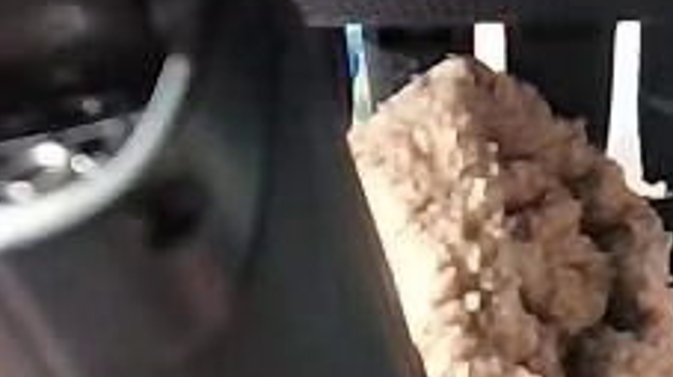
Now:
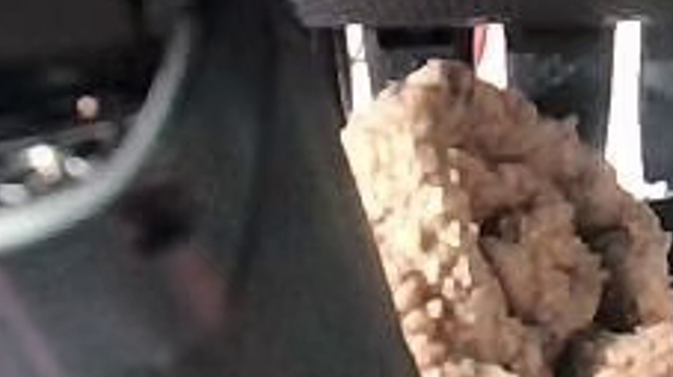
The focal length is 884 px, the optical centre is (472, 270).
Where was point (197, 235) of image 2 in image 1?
on the gripper
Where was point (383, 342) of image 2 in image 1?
on the gripper
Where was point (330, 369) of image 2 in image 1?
on the gripper
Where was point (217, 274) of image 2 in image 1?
on the gripper
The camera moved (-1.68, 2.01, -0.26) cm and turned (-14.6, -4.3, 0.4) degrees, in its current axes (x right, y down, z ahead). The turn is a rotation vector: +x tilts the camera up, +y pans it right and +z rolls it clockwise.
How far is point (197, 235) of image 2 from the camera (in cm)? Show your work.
Same point in image 1: it moves with the camera, so can't triangulate
Depth ≈ 5.0 cm
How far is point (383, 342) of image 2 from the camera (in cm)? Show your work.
Same point in image 1: it moves with the camera, so can't triangulate
Depth ≈ 6.8 cm
